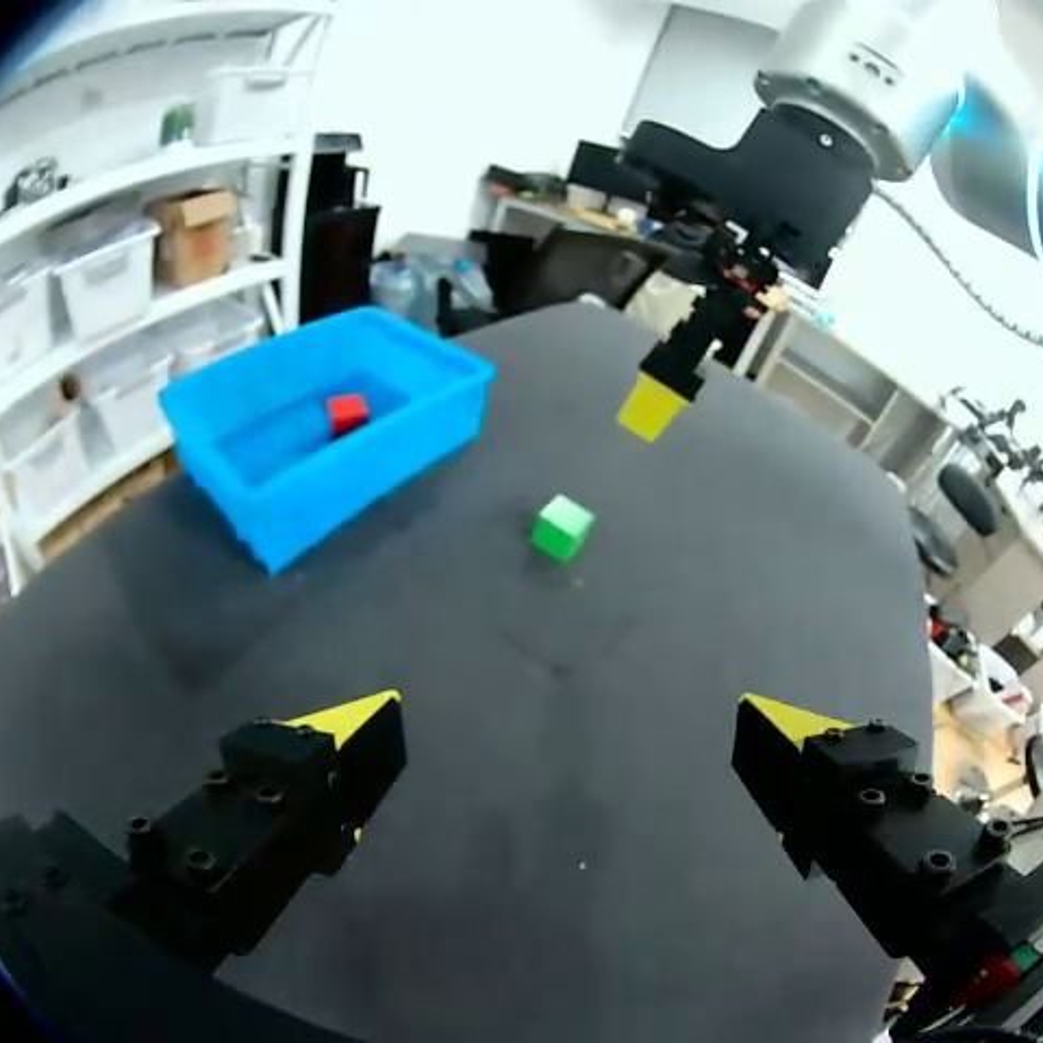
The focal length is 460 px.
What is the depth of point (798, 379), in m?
2.372
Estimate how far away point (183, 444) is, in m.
0.207
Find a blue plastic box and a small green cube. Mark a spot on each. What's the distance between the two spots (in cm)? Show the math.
Blue plastic box: pixel (248, 418), depth ≈ 31.4 cm
Small green cube: pixel (561, 526), depth ≈ 31.1 cm
Difference across the image ≈ 28.4 cm
Depth difference = 31.4 − 31.1 = 0.3 cm
Distance = √(difference across the image² + depth difference²) = √(28.4² + 0.3²) = 28.4 cm
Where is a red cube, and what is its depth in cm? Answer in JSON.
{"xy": [348, 411], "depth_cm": 32.1}
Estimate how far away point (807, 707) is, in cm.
29.7
